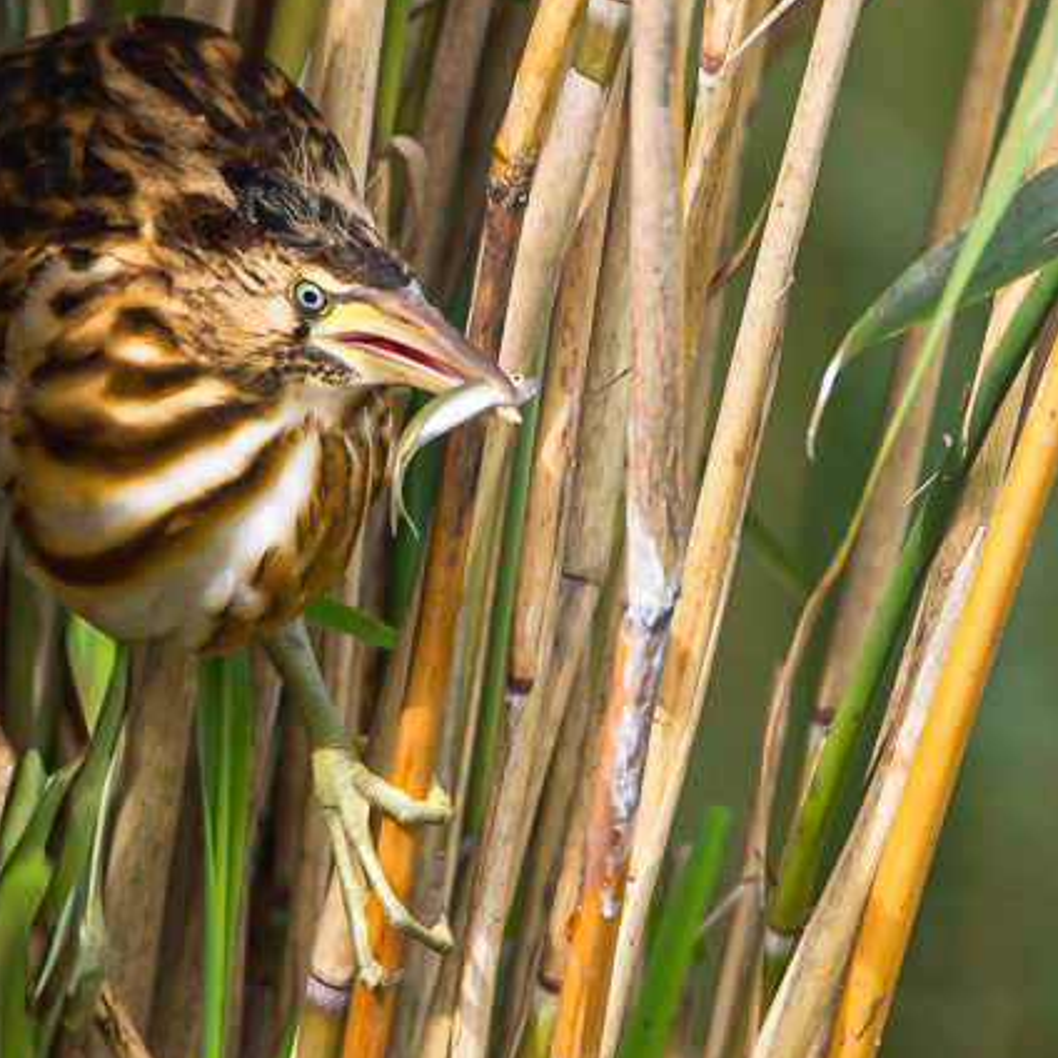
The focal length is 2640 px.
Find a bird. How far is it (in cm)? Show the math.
Pixel: (193, 360)
Edge pixels: (86, 23), (385, 981)
Span in the image = √((385 − 86)² + (981 − 23)²) = 1004 px
Physical span ≈ 23.8 cm
Distance from the camera = focal length × physical span ÷ span in the image = 2640 × 23.8 ÷ 1004 = 62.6 cm
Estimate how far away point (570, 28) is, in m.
0.48
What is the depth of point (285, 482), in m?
0.62
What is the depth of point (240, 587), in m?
0.59
